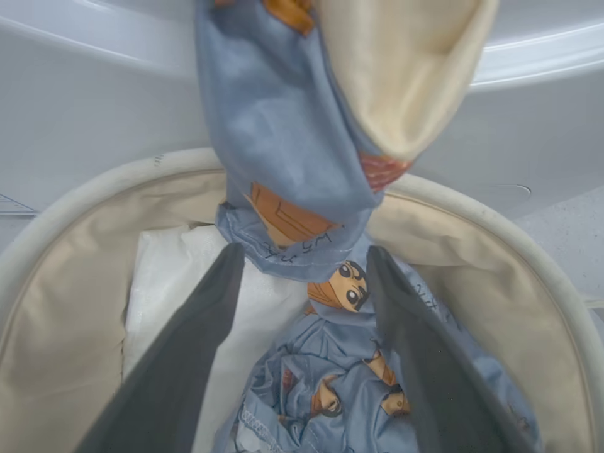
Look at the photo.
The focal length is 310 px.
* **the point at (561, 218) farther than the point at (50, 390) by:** 29.3 centimetres
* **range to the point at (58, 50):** 11.7 centimetres
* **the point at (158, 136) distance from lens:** 16.6 centimetres
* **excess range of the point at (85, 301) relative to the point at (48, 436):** 3.3 centimetres
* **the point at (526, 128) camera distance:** 16.4 centimetres
